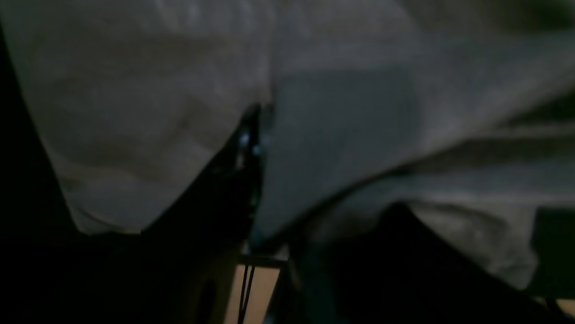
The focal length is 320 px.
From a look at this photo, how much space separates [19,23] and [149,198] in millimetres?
119

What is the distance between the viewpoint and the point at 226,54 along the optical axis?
0.153 m

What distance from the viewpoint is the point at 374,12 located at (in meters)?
0.127

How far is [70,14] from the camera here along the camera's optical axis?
6.24 inches

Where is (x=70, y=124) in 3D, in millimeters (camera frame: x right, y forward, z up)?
(-127, 184, 22)

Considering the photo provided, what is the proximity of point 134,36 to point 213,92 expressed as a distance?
0.158 ft

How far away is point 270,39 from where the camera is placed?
0.147m

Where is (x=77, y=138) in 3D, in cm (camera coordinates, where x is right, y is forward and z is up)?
(-12.6, 18.9, 1.4)

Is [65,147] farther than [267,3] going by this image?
Yes

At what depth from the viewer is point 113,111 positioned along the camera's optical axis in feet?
0.576

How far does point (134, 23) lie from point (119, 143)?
0.069m

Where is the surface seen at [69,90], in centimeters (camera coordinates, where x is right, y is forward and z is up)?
(-12.2, 17.4, 4.0)

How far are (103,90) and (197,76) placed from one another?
5.6 centimetres

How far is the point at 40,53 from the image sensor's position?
170mm

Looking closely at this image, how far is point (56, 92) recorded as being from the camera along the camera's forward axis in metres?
0.176

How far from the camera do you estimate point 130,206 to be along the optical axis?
20.7cm

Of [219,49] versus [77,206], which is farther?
[77,206]

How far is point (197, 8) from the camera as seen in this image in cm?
14.7

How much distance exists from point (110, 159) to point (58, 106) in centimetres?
4.0

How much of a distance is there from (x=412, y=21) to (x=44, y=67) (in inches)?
7.53
